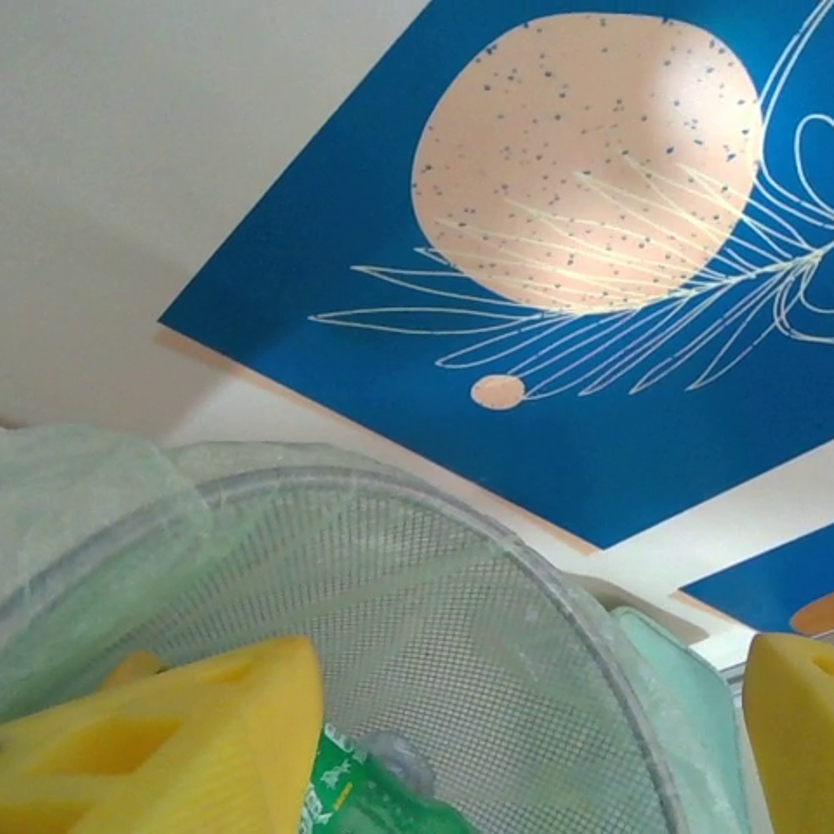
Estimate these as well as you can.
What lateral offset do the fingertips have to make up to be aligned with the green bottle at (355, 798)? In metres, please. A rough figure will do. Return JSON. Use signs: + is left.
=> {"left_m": 0.06}
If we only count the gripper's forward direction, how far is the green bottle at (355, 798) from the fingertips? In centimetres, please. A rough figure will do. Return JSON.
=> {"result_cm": 9}
